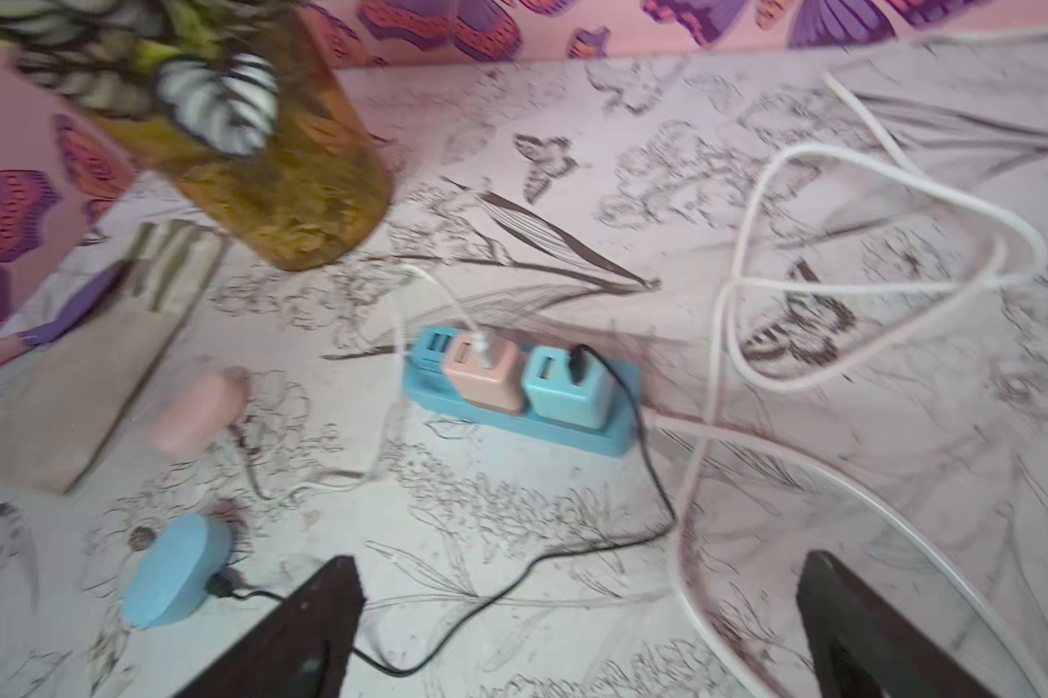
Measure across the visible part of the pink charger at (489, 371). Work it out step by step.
True span ≈ 4.5 cm
Opposite edges: (443, 358), (519, 380)
Apparent span = sqrt((519 - 443)^2 + (380 - 358)^2) = 79 px
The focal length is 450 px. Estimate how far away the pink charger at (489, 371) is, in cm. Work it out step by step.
Depth = focal length * true span / apparent span = 450 * 4.5 / 79 = 25.6 cm
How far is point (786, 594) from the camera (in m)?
0.234
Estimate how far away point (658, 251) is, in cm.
35.8
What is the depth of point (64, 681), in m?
0.278
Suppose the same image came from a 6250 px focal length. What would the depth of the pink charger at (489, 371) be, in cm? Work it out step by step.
Depth = focal length * true span / apparent span = 6250 * 4.5 / 79 = 356.0 cm
